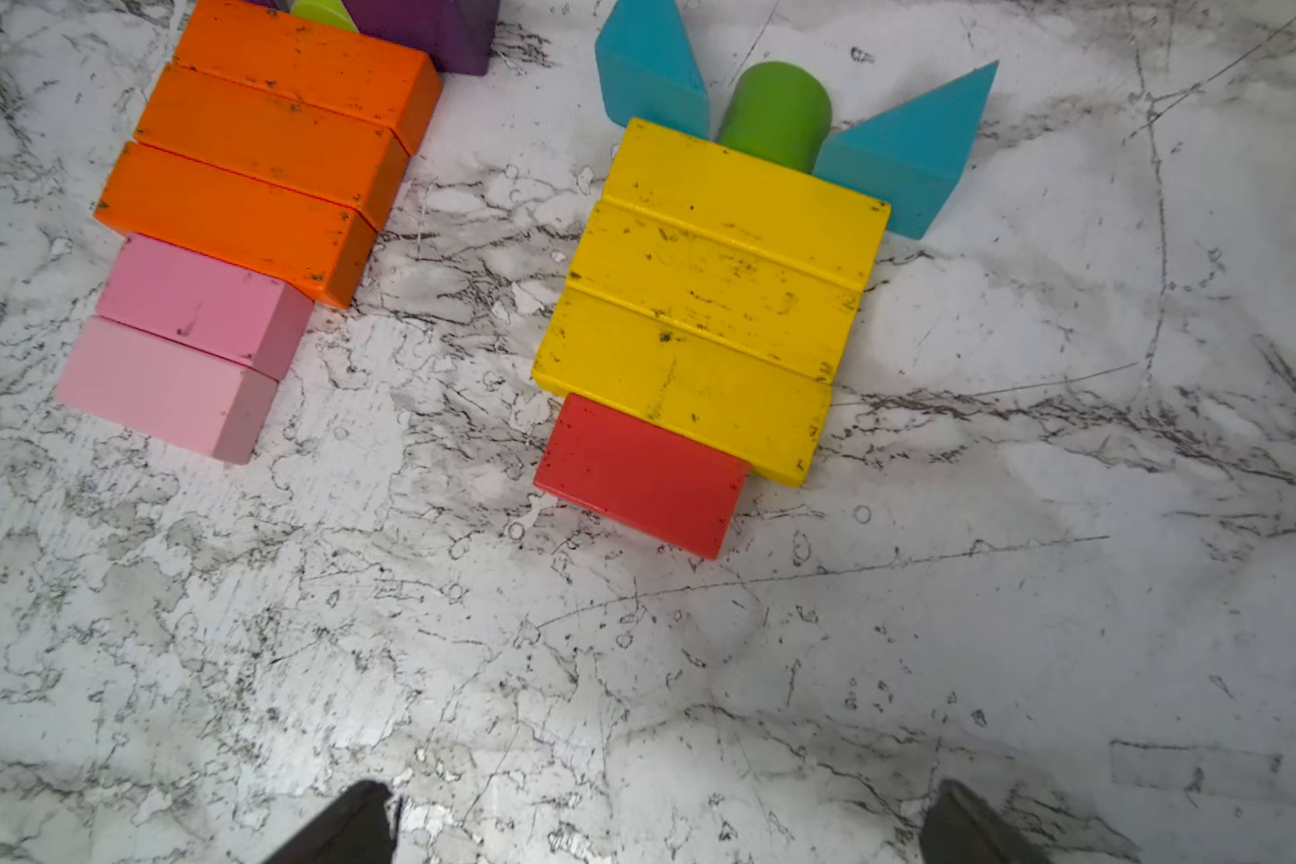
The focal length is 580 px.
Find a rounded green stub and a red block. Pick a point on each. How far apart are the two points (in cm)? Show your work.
Rounded green stub: at (775, 127), depth ≈ 19.0 cm
Red block: at (621, 465), depth ≈ 17.7 cm
Gap in the image plane ≈ 11.6 cm
Depth gap = 19.0 - 17.7 = 1.3 cm
Straight-line distance = sqrt(gap in the image plane^2 + depth gap^2) = sqrt(11.6^2 + 1.3^2) = 11.7 cm
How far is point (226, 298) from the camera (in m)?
0.19
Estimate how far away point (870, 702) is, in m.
0.18
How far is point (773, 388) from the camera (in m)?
0.18
